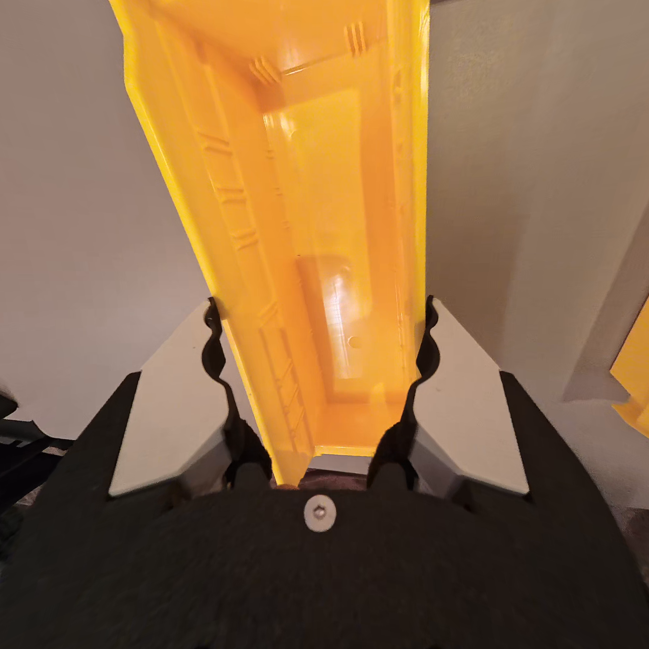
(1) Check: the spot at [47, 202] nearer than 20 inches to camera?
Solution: yes
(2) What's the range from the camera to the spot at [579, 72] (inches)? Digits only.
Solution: 7.0
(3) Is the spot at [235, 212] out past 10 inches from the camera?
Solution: no
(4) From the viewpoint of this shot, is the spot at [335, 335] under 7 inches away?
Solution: no
